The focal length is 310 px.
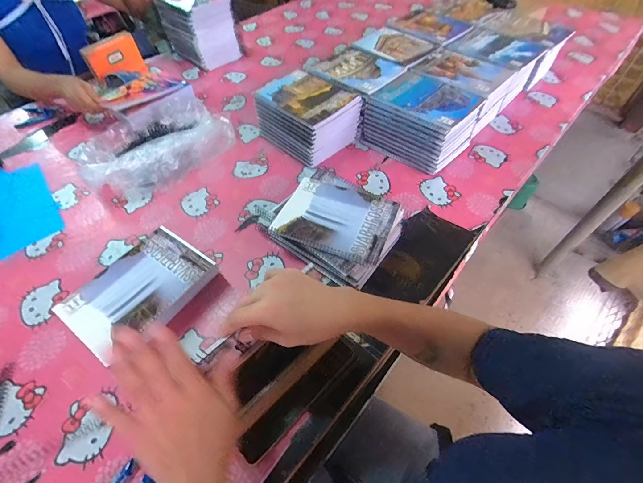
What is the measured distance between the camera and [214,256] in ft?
1.934

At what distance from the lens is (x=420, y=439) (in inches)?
21.69

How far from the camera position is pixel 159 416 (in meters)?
0.282

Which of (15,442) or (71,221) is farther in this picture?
(71,221)

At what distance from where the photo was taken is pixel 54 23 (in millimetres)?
994

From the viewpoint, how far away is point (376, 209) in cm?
57.1

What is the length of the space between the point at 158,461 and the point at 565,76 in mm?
1465

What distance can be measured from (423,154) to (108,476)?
0.760 m

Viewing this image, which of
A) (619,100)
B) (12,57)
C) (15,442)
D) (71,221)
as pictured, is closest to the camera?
(15,442)

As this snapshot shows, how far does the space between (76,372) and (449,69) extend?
0.978 metres

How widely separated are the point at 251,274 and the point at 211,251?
0.103 m

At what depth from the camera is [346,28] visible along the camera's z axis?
1.318 meters

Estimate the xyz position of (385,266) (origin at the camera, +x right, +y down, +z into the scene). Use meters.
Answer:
(0.118, 0.045, 0.571)

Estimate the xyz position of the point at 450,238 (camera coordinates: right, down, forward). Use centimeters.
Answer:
(25.2, -0.6, 60.8)

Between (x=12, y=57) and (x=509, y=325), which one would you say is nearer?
(x=12, y=57)

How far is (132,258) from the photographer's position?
0.534 metres

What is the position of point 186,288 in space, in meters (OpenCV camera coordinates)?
(-0.214, 0.075, 0.496)

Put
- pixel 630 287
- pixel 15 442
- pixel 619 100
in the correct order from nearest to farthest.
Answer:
pixel 15 442
pixel 630 287
pixel 619 100

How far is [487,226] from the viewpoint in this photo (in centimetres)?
62.0

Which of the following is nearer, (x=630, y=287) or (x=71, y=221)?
(x=71, y=221)

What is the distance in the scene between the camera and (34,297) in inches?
21.83

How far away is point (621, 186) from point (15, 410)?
1.891 meters

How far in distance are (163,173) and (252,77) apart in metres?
0.529
